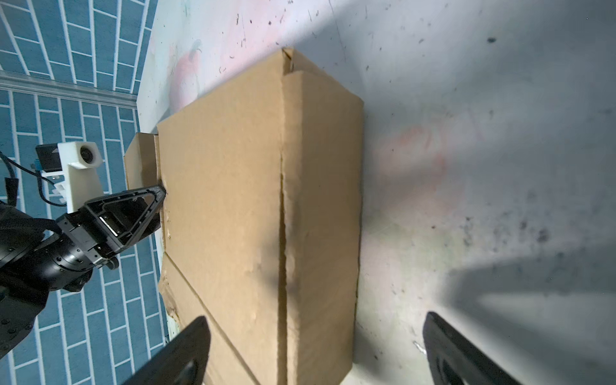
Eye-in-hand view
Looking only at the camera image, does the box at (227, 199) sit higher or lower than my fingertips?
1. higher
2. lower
1
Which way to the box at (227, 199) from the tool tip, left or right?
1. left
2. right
1
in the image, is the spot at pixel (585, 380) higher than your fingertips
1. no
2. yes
1
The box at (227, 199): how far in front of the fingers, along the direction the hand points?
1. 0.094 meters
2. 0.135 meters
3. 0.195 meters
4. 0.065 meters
4
